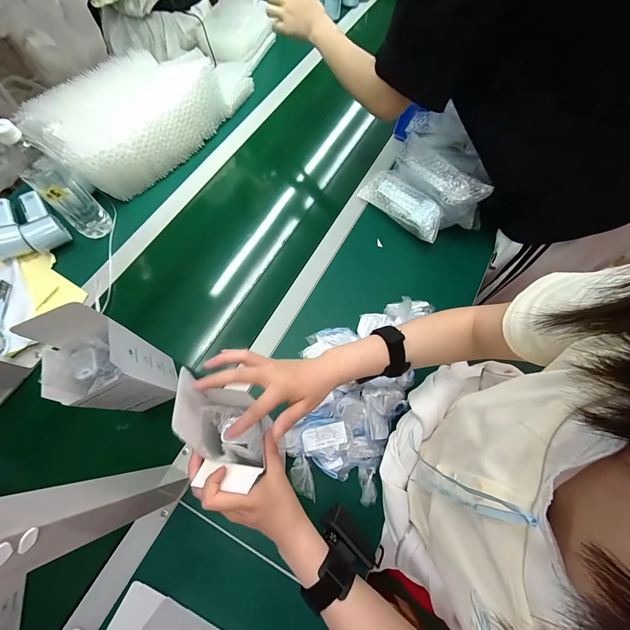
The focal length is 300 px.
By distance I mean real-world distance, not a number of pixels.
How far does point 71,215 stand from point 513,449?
74.4 cm

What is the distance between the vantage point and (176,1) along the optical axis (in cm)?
72.8

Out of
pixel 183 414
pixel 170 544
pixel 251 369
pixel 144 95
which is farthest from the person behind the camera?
pixel 144 95

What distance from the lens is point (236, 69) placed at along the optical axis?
2.437 ft

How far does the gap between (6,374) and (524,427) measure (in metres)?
0.69

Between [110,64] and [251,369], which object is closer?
[251,369]

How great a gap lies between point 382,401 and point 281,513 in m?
0.23

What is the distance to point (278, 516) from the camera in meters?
0.30

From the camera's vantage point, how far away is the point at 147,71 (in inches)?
25.20

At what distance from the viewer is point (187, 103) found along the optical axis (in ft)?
2.15

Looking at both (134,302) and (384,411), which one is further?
(134,302)

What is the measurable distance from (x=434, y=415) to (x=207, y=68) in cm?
81.9

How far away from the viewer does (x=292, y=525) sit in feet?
1.00

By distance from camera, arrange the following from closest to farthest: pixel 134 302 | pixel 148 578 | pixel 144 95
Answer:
1. pixel 148 578
2. pixel 144 95
3. pixel 134 302

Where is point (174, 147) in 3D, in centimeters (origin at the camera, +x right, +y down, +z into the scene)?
(-31.1, -37.0, 67.8)

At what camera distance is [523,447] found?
216 millimetres

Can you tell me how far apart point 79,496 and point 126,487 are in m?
0.06

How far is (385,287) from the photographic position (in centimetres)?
70.7

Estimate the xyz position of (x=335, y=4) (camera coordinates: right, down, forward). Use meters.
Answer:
(0.062, -0.932, 0.923)

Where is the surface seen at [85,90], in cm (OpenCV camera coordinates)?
(-45.0, -44.0, 60.5)

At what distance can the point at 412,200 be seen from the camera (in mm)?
630

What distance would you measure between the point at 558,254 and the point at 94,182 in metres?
0.90

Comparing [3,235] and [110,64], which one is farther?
[110,64]
